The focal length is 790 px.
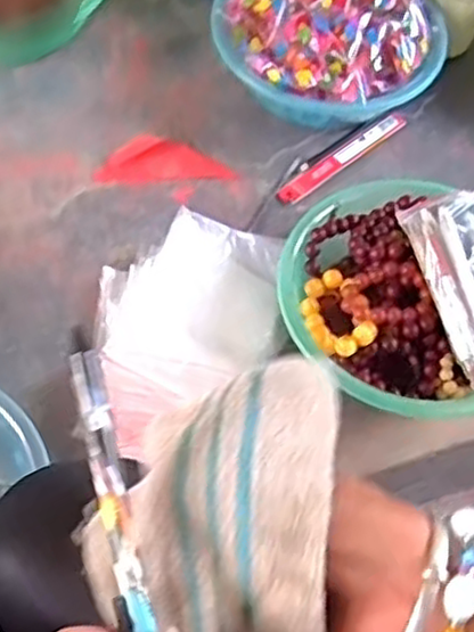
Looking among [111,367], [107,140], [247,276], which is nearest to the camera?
[111,367]

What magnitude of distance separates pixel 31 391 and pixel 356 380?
283mm

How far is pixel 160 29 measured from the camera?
0.969 metres

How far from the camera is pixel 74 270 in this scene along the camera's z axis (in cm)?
76.2

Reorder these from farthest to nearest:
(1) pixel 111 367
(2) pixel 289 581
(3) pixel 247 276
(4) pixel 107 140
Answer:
(4) pixel 107 140, (3) pixel 247 276, (1) pixel 111 367, (2) pixel 289 581

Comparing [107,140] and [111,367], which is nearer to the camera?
[111,367]

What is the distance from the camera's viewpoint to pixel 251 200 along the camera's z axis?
82.3cm

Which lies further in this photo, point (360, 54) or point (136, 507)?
point (360, 54)

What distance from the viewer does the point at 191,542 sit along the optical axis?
0.306m

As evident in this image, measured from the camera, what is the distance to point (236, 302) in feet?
2.435

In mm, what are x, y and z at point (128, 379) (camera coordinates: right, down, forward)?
(-91, 54, 653)

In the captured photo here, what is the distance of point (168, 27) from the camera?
3.179ft

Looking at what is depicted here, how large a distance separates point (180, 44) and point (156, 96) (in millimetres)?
87

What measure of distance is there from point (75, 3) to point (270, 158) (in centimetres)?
28.5

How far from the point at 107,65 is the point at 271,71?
0.218 m

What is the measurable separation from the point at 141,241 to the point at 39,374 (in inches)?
6.72

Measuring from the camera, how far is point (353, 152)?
873mm

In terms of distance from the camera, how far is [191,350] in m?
0.704

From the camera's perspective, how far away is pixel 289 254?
0.720 m

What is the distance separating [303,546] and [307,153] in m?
0.654

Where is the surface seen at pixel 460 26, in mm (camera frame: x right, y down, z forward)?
(250, -321, 945)

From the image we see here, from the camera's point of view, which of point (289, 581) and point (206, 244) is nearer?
point (289, 581)

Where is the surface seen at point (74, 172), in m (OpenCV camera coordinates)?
(-0.170, -0.147, 0.837)
